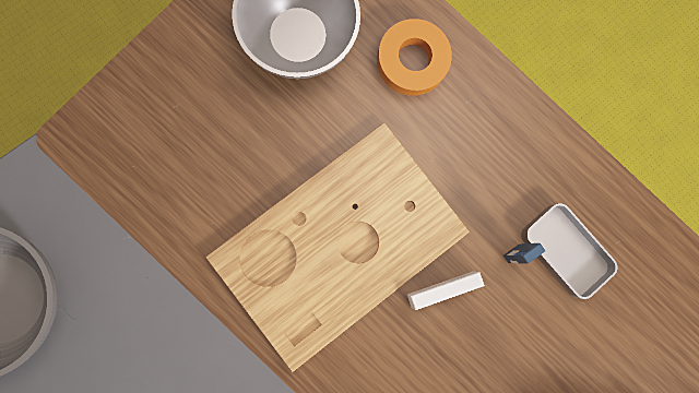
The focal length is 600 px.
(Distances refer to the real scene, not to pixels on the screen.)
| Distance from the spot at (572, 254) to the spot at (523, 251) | 0.075 meters |
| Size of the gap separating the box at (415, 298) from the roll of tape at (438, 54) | 0.175 meters |
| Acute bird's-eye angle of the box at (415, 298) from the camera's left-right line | 19 degrees |
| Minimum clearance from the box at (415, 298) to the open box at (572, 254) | 0.056 meters |
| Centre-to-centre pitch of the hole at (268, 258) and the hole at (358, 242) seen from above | 0.083 meters |
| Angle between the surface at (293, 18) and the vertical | 90 degrees |
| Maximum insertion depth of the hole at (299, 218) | 0.005 meters |
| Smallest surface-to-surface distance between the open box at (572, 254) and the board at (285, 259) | 0.052 meters |
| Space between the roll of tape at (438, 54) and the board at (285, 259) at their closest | 0.034 meters |
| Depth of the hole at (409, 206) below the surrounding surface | 0.007 meters |
